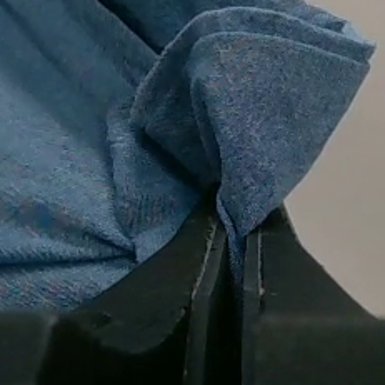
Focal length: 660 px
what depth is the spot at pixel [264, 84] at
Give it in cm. 11.7
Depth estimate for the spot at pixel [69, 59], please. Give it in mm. 166
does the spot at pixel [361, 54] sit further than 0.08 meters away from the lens Yes.
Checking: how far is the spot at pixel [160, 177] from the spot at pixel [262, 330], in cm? 11.2
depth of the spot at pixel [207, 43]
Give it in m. 0.117
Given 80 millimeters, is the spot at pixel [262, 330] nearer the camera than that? Yes.
